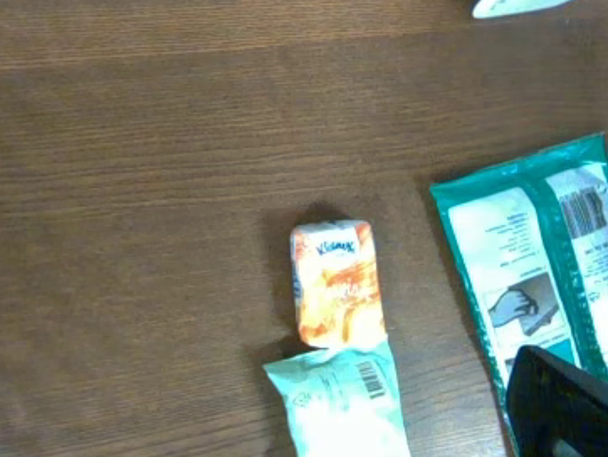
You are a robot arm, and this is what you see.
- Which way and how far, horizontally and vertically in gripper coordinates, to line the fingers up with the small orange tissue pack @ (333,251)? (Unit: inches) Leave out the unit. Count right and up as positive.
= +2.3, -4.6
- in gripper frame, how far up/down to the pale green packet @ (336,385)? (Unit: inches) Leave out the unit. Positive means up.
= -7.3
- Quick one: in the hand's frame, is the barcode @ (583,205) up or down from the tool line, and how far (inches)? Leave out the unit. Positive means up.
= -4.3
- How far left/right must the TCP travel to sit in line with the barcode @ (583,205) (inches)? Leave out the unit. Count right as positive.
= +9.6
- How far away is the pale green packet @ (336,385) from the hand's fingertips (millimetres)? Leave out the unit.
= 262
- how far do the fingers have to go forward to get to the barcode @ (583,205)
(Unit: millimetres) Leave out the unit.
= 271
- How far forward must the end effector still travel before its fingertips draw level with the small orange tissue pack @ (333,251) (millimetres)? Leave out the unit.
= 224
